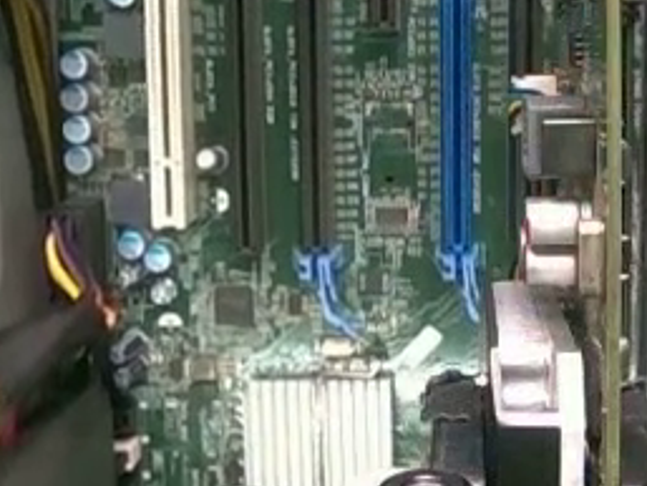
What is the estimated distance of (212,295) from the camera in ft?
1.006

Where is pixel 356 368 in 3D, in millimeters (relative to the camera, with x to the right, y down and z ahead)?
(10, 37, 304)

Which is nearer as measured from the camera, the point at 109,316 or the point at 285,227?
the point at 109,316

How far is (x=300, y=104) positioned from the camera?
0.946ft

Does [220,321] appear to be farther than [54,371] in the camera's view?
Yes

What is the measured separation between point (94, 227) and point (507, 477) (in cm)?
19.5

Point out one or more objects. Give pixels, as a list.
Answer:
- gpu (607, 129)

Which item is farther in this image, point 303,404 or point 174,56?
point 303,404

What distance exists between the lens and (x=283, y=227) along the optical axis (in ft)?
0.983

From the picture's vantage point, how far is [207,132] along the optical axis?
0.971 ft

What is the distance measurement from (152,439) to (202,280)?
5.2 centimetres

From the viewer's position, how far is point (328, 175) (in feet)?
0.960

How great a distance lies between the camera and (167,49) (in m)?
0.280

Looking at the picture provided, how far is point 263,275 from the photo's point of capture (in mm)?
303

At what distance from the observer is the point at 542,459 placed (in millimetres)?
123

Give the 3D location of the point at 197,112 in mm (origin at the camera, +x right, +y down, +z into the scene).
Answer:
(-36, -38, 294)

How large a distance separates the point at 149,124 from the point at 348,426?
0.106m

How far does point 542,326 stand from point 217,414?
0.191m
